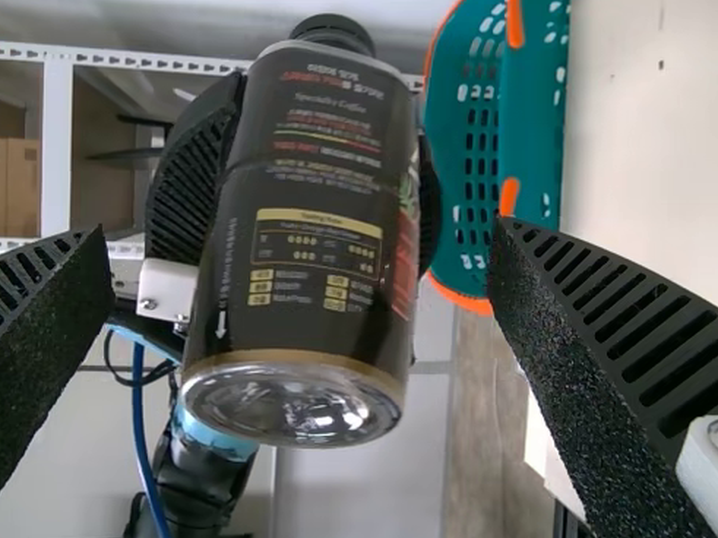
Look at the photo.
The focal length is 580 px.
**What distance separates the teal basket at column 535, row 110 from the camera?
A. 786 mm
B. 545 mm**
B. 545 mm

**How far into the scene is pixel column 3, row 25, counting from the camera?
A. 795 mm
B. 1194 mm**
B. 1194 mm

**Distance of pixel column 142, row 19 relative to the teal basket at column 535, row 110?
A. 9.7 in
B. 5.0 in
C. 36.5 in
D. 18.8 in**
C. 36.5 in

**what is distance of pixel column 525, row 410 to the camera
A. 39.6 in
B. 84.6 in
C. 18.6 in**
B. 84.6 in

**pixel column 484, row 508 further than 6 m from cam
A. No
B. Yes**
A. No

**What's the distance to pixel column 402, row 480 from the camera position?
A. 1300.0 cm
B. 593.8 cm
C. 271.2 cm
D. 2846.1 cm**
C. 271.2 cm

